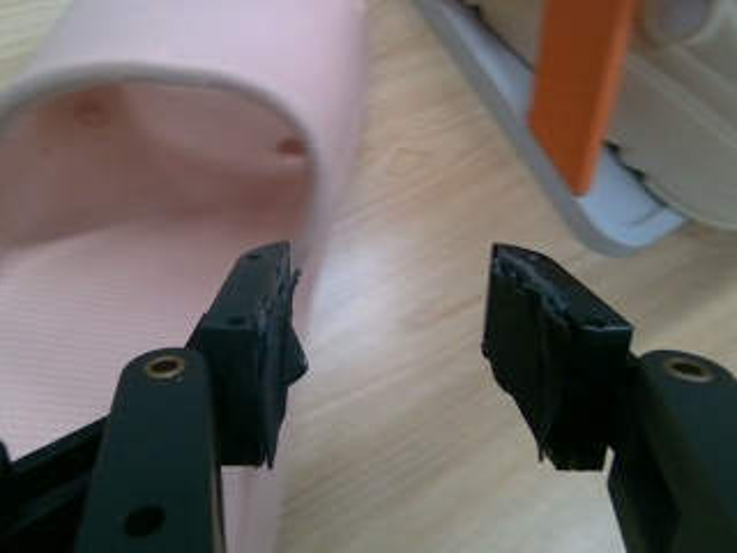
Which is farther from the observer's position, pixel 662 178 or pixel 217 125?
pixel 662 178

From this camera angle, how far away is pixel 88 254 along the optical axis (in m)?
0.158

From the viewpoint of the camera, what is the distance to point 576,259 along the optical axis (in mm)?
214

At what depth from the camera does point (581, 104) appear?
189 mm

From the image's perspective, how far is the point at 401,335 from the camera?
0.590 feet

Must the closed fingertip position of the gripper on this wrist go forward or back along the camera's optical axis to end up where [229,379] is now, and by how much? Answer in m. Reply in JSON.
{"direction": "back", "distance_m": 0.040}

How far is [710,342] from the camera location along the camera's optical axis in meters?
0.219

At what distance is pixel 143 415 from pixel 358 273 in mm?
127

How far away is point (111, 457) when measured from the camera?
5.3cm

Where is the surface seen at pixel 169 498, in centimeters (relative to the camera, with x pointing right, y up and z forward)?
(-2.0, -2.2, 4.9)

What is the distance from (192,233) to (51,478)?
117mm

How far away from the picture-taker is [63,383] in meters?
0.144

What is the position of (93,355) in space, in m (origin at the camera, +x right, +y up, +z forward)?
(-0.085, -0.024, 0.149)

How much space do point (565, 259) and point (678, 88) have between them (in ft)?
0.243

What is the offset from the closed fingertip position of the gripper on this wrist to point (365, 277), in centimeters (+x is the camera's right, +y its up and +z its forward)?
(-0.5, 0.7, 6.9)

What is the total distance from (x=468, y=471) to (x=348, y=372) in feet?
0.172

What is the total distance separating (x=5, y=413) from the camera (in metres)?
0.138

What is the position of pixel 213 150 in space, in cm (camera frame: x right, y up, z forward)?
(-5.5, 4.5, 17.5)

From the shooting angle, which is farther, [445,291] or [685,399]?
[445,291]

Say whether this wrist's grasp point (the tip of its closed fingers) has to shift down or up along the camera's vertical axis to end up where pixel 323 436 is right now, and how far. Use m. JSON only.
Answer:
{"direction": "down", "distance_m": 0.044}

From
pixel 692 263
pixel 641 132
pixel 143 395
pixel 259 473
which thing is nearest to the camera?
pixel 143 395

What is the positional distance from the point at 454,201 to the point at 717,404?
149 mm

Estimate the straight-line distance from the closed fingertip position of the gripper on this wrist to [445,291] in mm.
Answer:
81

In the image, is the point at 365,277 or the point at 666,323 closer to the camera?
the point at 365,277

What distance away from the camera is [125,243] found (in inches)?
6.38

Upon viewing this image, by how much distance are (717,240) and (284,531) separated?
229 millimetres

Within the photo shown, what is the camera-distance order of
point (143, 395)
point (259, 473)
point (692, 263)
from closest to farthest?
point (143, 395) → point (259, 473) → point (692, 263)
